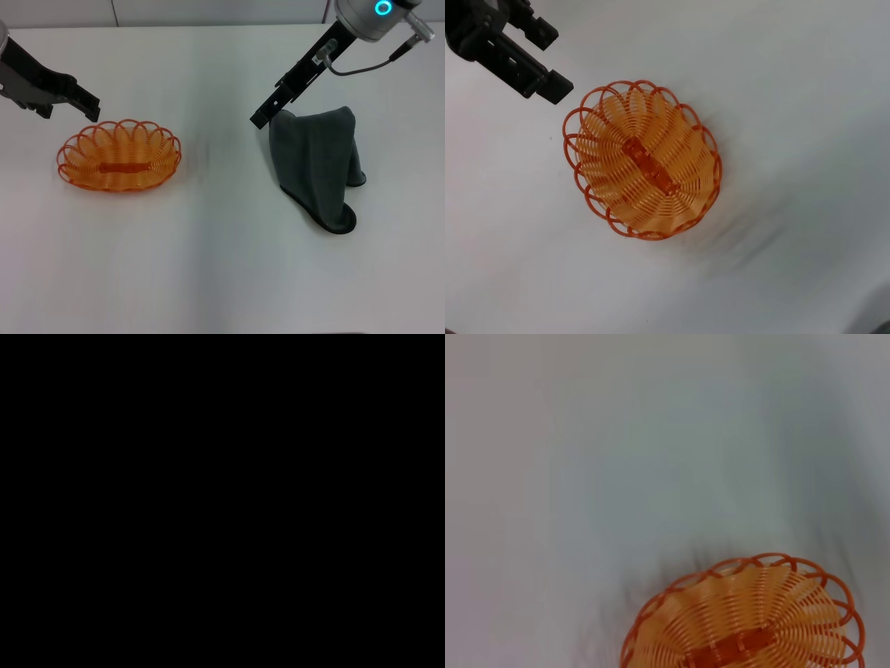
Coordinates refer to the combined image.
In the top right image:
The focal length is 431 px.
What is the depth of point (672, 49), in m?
0.386
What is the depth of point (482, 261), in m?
0.395
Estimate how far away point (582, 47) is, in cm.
40.6
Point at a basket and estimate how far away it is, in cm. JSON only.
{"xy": [643, 167], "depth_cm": 34.3}
